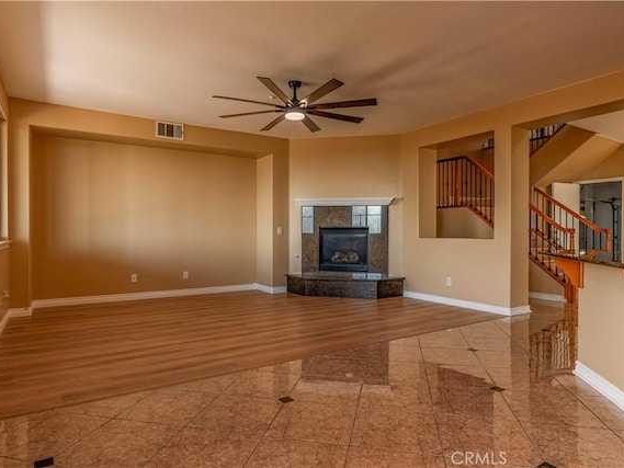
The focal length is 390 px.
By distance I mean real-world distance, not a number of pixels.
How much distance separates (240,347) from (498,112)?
446cm

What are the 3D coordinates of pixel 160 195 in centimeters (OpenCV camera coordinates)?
(-248, -63, 632)

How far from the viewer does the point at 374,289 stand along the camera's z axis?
20.5 feet

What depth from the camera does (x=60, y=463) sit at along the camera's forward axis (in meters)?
1.88

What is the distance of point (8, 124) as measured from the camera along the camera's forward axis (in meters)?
4.76

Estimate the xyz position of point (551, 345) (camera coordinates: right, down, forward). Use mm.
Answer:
(2331, 1091, 3784)

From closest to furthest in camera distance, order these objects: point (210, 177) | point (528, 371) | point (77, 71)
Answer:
point (528, 371) → point (77, 71) → point (210, 177)

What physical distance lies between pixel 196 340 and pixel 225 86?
9.28ft

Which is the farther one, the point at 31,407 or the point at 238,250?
the point at 238,250

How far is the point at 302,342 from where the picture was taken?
3886 millimetres

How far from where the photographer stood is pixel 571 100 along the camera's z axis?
4.39 m

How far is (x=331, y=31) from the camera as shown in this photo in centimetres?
321

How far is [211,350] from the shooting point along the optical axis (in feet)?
11.9

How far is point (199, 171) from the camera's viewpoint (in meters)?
6.66

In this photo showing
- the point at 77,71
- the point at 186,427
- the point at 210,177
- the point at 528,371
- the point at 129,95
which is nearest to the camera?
the point at 186,427

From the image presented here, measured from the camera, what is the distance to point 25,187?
4.89 m

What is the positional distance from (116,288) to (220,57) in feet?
13.3

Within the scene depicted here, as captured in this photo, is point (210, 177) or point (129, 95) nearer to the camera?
point (129, 95)

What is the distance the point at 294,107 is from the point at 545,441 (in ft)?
11.2

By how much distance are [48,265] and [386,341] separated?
485 centimetres

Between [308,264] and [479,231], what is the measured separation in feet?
10.4

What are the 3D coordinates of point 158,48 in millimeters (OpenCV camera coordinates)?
(-1405, -1694, 3531)
